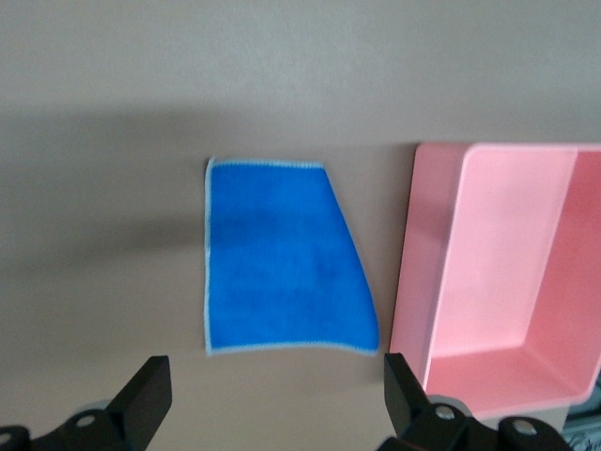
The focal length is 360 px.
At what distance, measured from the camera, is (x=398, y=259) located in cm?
45.1

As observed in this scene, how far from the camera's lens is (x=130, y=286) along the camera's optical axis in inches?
15.38

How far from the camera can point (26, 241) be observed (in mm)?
353

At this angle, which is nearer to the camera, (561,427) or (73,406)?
(73,406)

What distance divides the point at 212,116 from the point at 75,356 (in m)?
0.31

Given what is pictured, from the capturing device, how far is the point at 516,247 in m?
0.48

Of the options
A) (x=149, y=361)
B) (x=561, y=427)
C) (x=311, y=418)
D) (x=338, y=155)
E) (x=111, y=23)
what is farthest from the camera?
(x=561, y=427)

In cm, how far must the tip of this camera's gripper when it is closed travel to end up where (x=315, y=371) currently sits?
34.8

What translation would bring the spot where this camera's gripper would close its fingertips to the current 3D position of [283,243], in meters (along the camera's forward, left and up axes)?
(0.246, 0.011, 0.041)

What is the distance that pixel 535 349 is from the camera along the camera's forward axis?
52.5 centimetres

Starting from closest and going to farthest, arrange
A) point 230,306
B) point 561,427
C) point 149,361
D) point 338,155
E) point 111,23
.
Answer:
point 149,361
point 111,23
point 338,155
point 230,306
point 561,427

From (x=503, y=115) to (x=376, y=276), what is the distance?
23.9 cm

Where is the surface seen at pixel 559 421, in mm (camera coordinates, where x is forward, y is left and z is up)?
(627, -446, -338)

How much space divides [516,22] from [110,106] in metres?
0.42

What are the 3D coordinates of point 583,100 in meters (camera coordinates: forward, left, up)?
(0.428, -0.334, 0.151)

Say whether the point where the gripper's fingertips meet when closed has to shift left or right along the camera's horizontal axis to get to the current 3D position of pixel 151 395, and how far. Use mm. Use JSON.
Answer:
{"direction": "left", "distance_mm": 44}

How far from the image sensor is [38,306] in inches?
14.85

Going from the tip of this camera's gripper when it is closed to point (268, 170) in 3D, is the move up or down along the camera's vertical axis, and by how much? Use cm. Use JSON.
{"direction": "up", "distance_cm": 11.8}

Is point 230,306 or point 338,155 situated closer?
point 338,155

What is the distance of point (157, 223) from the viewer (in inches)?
14.72

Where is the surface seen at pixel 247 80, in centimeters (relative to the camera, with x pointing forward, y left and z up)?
(34.5, 5.3, 14.0)

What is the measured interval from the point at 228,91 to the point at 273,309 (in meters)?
0.25

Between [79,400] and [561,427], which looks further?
[561,427]

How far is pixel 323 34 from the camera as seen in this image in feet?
1.13

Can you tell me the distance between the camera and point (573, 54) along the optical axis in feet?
1.33

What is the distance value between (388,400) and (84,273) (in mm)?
350

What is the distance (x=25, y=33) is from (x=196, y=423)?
0.46m
